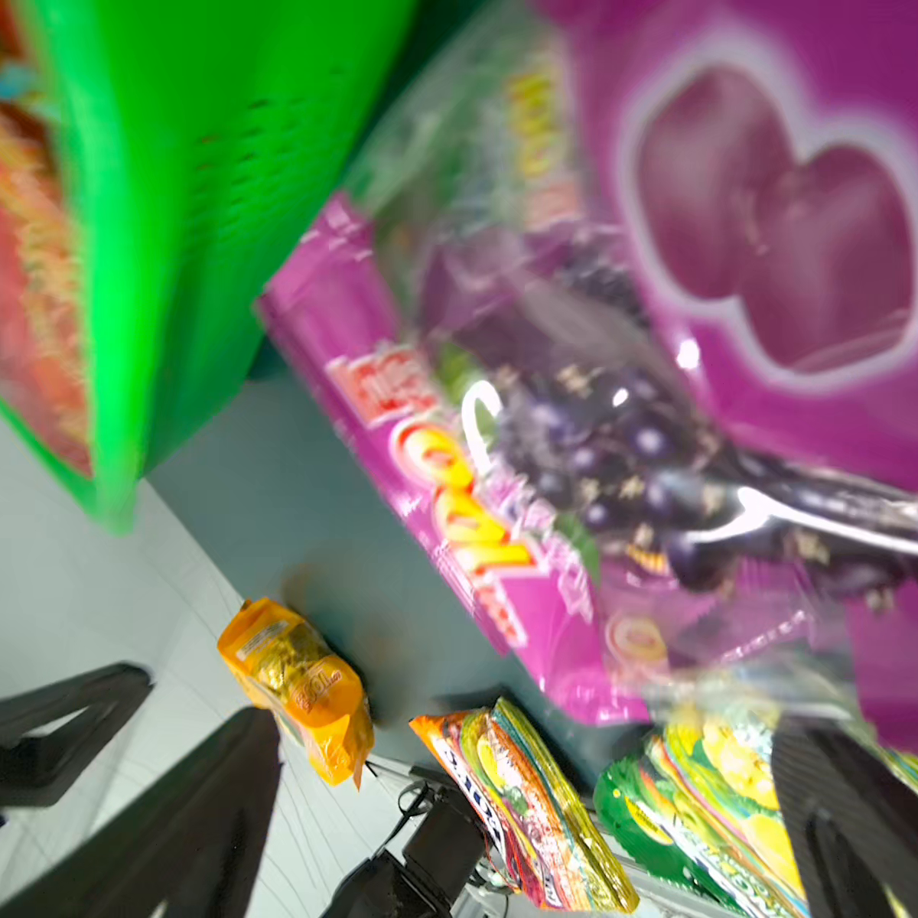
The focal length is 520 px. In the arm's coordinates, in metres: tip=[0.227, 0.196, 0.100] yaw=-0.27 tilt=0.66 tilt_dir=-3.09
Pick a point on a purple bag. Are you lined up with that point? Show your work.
Purple bag: at (701, 234)
Going straight down, the gripper lands at: (597, 617)
Offset right in the image: about 0.003 m
Offset up in the image: about 0.076 m
Image right, in the arm's axes = (cos(yaw), sin(yaw)) = (cos(-0.27), sin(-0.27)) = (0.964, -0.267)
Image up, in the arm's axes = (-sin(yaw), cos(yaw)) = (0.267, 0.964)
Move = offset right * image right + offset up * image up = 0.003 * (0.964, -0.267) + 0.076 * (0.267, 0.964) = (0.023, 0.072) m
Goal = tip + move = (0.227, 0.196) + (0.023, 0.072) = (0.250, 0.268) m
Distance to move = sqrt(0.023^2 + 0.072^2) = 0.076 m
Lined up (within 0.02 m)? 0.076 >= 0.02, so no
